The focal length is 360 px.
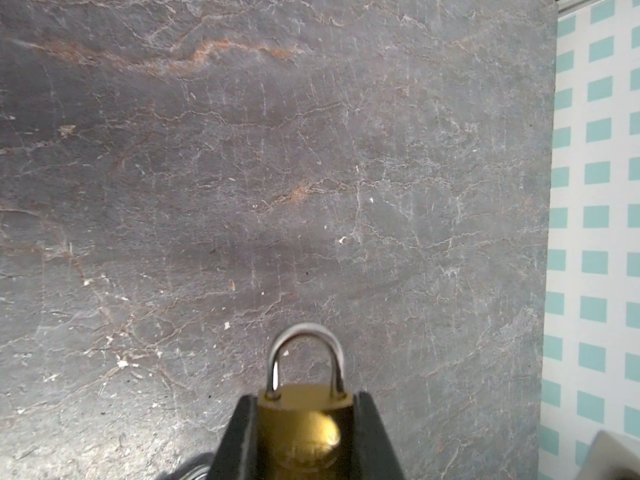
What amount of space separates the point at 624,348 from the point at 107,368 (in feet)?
1.93

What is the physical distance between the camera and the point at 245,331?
9.84 inches

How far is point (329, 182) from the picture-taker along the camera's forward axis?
29.1 cm

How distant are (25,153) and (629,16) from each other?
74.2cm

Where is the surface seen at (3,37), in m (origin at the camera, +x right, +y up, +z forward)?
(-0.161, 0.096, 0.165)

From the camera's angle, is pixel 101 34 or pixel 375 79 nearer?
pixel 101 34

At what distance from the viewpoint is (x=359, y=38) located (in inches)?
12.13

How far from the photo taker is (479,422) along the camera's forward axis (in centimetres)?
42.4

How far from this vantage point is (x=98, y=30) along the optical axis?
0.19 meters

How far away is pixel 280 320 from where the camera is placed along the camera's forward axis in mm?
267

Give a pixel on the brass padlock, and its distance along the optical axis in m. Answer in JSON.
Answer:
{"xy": [301, 439], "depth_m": 0.086}

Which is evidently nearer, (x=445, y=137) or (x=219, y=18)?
(x=219, y=18)

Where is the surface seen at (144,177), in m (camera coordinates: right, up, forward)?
(-0.107, 0.036, 0.207)

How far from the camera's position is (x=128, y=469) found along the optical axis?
0.684ft

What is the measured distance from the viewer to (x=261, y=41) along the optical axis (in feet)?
0.82

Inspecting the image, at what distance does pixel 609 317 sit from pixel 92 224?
608 millimetres

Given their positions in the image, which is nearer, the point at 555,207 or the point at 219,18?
the point at 219,18

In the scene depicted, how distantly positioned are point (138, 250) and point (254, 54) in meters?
0.15
